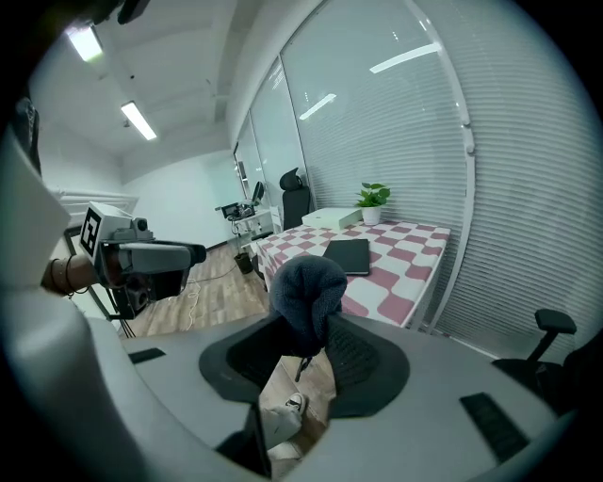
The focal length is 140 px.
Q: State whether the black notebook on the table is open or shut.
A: shut
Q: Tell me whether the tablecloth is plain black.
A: No, it has a pink and white checkered pattern.
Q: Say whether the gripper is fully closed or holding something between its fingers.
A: Partly open, holding a cloth
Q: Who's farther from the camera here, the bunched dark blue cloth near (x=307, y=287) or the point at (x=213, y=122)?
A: The point at (x=213, y=122)
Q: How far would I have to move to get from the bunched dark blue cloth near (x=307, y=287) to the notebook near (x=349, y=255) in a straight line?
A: Around 0.37 metres
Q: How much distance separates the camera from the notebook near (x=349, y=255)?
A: Around 0.44 metres
